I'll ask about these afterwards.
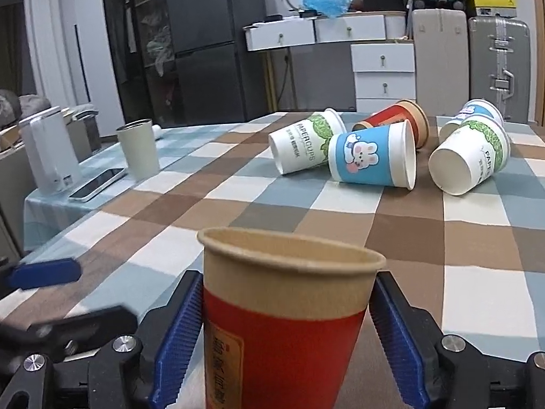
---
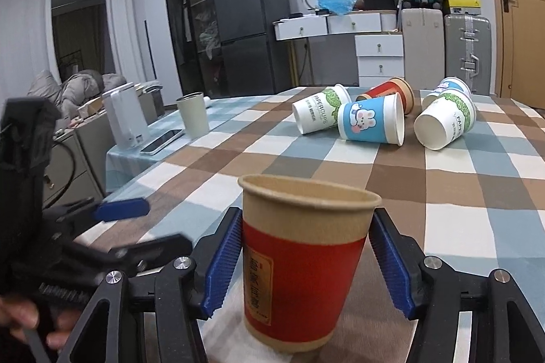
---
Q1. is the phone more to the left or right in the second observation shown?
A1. left

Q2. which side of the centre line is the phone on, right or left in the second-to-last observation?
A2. left

